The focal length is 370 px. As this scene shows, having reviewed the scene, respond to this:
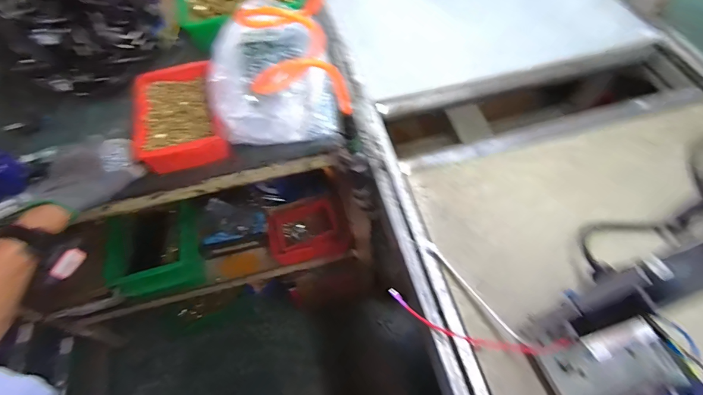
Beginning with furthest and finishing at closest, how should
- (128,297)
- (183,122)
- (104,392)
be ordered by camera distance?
(104,392) > (128,297) > (183,122)

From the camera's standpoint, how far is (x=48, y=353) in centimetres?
94.0

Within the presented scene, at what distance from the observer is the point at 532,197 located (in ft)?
1.854

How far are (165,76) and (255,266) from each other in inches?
19.83

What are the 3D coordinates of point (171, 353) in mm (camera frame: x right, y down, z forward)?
(-584, 506, 1204)

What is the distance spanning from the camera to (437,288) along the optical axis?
0.513m

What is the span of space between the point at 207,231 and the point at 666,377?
0.957 meters

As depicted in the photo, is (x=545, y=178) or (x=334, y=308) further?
(x=334, y=308)

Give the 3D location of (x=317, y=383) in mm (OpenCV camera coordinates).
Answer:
(-101, 561, 1120)

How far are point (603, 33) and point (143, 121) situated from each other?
1.029m

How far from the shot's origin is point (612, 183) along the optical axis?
559 mm

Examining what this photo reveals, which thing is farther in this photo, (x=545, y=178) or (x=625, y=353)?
(x=545, y=178)

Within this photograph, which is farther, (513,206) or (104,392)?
(104,392)

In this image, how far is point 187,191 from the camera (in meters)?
0.625

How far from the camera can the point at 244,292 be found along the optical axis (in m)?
1.281

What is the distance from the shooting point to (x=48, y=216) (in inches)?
19.17

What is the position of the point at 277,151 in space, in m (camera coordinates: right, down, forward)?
(-0.127, -0.078, 0.636)

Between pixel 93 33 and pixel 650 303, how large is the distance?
902 mm

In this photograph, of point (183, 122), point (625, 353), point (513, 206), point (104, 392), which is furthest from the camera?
point (104, 392)

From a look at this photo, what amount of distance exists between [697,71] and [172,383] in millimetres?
1574

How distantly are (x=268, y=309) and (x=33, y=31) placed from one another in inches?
37.32

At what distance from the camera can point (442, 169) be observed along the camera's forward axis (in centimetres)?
61.0

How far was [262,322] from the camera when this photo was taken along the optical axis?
1.247 metres
